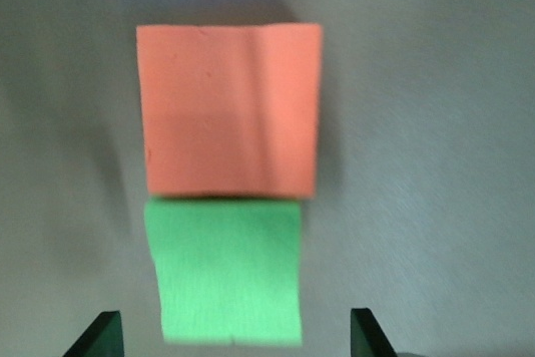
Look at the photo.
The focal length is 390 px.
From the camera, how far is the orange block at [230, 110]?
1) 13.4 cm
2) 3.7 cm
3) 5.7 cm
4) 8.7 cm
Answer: 1) 13.4 cm
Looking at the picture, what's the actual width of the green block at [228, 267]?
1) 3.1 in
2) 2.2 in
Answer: 2) 2.2 in
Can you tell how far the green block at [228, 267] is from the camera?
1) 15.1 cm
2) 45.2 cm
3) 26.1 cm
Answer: 1) 15.1 cm
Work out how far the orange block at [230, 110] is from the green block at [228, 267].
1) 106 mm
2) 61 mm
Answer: 2) 61 mm
